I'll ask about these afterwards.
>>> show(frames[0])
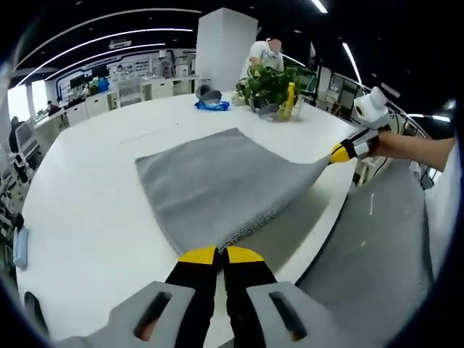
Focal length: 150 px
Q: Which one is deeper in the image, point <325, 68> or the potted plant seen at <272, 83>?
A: point <325, 68>
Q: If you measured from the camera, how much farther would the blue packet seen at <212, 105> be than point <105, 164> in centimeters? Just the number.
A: 38.4
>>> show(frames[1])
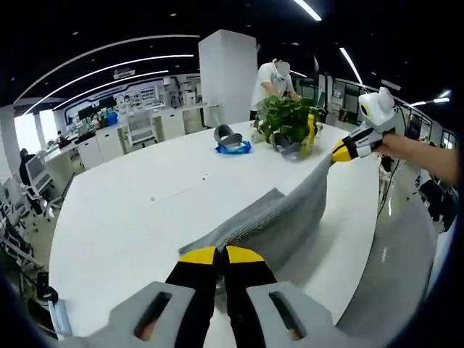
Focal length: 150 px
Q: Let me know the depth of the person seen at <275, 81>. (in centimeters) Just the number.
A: 136.3
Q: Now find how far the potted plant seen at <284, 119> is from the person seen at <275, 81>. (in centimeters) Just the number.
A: 103.4
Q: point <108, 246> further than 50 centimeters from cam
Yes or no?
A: no
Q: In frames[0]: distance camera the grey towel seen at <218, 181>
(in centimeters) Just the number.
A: 29.1
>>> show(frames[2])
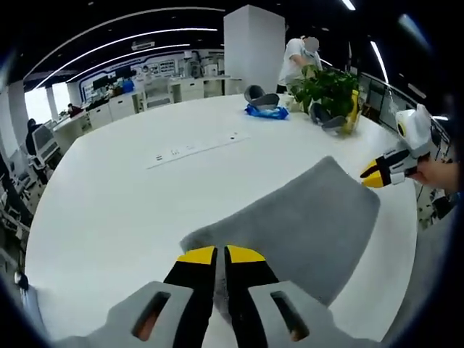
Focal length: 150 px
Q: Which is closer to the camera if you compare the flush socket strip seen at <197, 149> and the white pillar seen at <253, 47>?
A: flush socket strip
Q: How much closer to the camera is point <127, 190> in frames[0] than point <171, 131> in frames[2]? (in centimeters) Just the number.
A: 19.5
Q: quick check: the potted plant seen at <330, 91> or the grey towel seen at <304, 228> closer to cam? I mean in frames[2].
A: grey towel
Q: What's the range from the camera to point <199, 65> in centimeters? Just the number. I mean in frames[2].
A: 270.8
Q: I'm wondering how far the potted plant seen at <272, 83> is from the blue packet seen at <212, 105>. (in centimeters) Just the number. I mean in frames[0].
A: 33.1
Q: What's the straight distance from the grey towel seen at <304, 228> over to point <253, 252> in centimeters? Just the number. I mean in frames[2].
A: 13.9
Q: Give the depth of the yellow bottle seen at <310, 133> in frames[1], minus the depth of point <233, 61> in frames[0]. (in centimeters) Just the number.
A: -197.1
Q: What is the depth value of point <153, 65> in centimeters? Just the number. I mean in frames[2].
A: 422.9
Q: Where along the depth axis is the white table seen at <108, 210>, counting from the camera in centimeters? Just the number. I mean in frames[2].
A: 21.9
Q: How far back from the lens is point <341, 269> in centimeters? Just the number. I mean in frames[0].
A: 17.4
